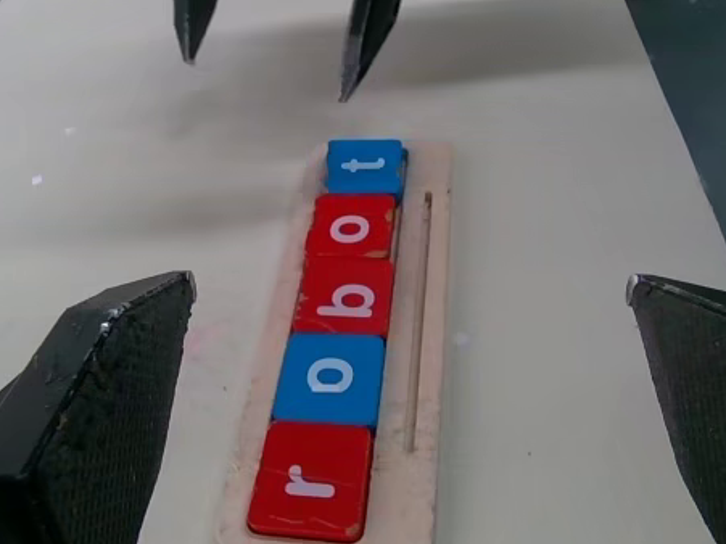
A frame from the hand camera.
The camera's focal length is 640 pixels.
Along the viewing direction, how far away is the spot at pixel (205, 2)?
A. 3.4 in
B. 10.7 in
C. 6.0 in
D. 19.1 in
B

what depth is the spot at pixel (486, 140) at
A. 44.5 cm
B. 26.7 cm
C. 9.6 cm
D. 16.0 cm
B

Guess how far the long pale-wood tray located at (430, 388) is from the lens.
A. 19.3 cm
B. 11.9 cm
A

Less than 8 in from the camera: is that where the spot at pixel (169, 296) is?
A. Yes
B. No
A

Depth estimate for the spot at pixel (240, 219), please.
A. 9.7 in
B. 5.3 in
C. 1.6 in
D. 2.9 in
A

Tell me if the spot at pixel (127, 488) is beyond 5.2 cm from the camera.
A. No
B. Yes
B

